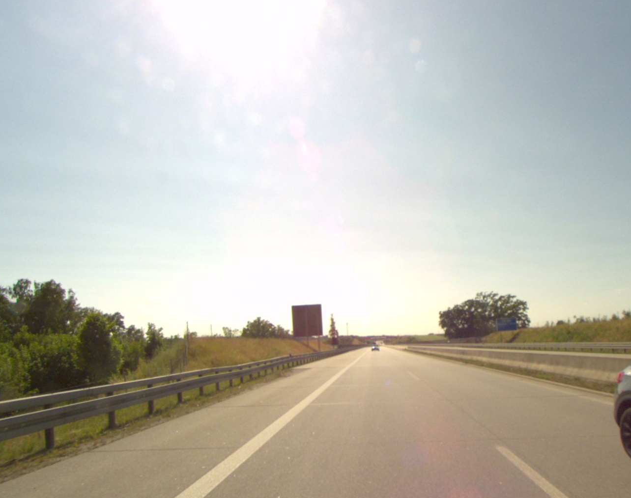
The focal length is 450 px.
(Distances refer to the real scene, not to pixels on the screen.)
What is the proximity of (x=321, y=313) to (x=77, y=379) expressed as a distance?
42.6 m

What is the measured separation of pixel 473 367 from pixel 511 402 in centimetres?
1660

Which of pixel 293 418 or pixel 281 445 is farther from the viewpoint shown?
pixel 293 418

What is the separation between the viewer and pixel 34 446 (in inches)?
321

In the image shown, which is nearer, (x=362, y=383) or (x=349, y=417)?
(x=349, y=417)

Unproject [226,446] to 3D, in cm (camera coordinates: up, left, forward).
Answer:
(-333, 152, 737)

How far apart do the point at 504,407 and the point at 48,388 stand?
4392 cm

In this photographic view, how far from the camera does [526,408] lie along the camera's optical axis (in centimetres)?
956

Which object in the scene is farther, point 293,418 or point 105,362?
point 105,362

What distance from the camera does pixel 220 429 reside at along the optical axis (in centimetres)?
899

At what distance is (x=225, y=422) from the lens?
976cm

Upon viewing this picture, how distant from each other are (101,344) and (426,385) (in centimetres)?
1952

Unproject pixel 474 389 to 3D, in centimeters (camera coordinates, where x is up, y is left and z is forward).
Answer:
(-464, -537, 1399)

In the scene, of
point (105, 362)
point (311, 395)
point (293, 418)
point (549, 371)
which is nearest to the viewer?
point (293, 418)

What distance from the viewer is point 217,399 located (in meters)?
14.9

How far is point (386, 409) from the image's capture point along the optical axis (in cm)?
1039

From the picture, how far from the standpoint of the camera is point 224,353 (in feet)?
104

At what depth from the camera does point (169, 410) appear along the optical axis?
12.4 metres

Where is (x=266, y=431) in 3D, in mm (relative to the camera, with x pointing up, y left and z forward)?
(-3545, 979, 8439)

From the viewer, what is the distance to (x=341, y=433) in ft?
25.6

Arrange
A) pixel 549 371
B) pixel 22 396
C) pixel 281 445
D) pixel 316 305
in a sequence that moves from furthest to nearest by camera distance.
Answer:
pixel 316 305
pixel 22 396
pixel 549 371
pixel 281 445

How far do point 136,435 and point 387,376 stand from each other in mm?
14144

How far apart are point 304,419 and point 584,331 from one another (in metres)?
53.5
